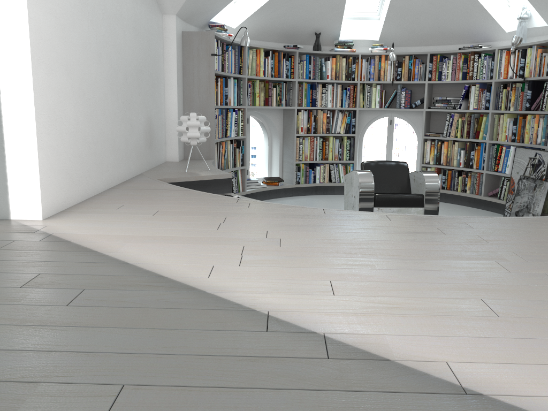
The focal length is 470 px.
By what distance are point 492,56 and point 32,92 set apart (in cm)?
549

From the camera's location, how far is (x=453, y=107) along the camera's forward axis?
638cm

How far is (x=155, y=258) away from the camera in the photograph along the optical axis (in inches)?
73.4

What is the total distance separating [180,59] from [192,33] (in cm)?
31

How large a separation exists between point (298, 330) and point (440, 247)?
1.04 m

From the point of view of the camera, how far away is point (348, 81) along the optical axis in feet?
22.3

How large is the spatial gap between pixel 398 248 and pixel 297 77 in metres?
4.88

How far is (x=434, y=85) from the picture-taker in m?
6.80

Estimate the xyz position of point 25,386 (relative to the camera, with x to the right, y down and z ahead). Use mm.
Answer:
(-532, 418, 1015)

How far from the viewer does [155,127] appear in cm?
455

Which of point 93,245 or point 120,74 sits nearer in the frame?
point 93,245

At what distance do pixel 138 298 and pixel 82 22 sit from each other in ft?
6.83

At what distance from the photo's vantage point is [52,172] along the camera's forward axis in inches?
99.8

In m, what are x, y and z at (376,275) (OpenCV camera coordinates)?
(0.37, 0.31, 1.72)

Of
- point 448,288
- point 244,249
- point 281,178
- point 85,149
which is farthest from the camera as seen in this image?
point 281,178

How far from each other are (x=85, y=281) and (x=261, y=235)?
0.84m

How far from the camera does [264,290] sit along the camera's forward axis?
5.14 ft

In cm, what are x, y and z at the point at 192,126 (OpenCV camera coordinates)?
(-71, -57, 417)

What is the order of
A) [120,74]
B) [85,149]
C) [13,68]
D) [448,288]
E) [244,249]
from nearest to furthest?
[448,288] → [244,249] → [13,68] → [85,149] → [120,74]

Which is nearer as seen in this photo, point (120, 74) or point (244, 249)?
point (244, 249)

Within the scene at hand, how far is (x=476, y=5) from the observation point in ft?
19.0

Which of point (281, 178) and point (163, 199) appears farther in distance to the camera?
point (281, 178)

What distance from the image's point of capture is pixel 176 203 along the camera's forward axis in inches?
114
